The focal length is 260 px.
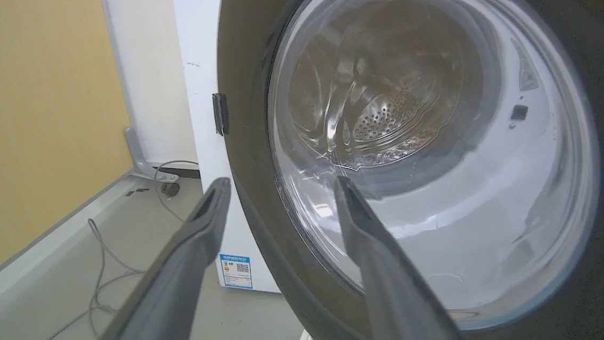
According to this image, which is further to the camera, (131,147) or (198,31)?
(131,147)

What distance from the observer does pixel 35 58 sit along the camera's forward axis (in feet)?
2.007

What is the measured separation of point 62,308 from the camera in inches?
22.70

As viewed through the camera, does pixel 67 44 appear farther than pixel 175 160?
No

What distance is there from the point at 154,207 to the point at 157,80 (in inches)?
18.36

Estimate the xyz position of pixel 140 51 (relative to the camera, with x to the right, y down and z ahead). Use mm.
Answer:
(-563, -412, 861)

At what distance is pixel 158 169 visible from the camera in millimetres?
1062

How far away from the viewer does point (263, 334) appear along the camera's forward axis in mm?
550

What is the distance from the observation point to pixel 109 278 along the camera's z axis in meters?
0.658

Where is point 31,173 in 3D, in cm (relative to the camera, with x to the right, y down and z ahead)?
(-73.4, 0.9, 64.1)

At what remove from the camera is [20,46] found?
57.3cm

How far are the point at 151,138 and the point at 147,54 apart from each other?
1.086ft

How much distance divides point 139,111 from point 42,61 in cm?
35.4

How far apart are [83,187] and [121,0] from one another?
0.623m

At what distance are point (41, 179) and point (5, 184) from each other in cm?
9.0

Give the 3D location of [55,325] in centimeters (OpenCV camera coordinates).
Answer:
(-56.5, 35.8, 54.0)

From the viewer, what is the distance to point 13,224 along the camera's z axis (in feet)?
1.994

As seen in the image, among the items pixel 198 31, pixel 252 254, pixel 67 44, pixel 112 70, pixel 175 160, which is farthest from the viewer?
pixel 175 160

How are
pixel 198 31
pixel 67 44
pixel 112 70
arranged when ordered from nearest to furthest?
pixel 198 31, pixel 67 44, pixel 112 70

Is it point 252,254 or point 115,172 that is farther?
point 115,172

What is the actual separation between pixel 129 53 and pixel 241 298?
888 mm

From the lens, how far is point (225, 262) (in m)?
0.572

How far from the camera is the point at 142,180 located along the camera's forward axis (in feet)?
3.543
